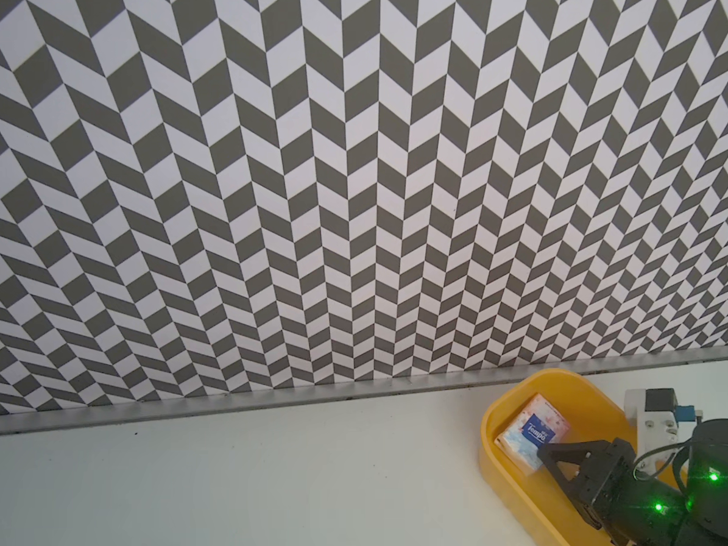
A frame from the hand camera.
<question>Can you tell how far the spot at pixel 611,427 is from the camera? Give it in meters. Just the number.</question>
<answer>0.423</answer>
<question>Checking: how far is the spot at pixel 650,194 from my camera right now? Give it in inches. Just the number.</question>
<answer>15.5</answer>
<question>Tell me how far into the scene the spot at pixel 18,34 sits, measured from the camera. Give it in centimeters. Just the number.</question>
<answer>27.0</answer>
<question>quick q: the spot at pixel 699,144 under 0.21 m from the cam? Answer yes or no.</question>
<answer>no</answer>
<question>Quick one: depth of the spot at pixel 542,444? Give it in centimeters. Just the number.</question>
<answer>41.2</answer>
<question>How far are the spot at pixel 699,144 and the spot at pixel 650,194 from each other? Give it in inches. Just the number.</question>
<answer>2.1</answer>
